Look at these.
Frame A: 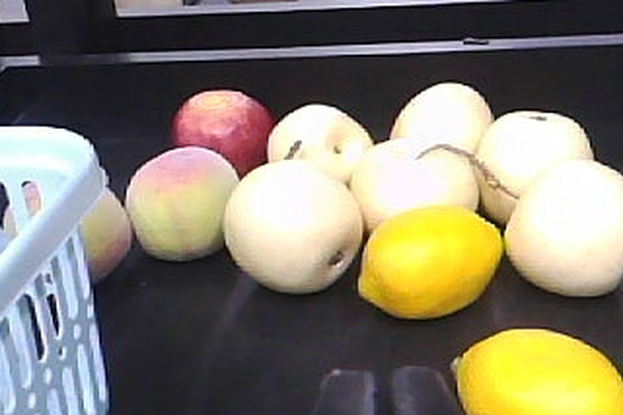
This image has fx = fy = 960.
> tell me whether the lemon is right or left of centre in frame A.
Right
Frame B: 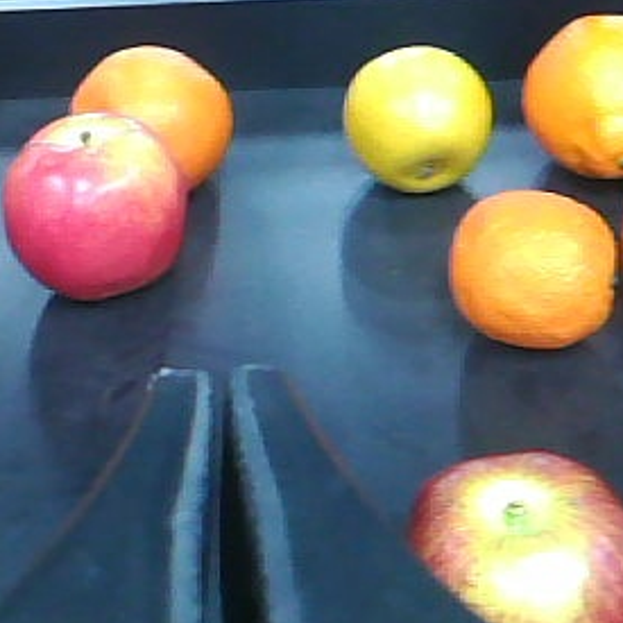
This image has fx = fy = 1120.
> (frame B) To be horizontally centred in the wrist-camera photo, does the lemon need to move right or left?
Left
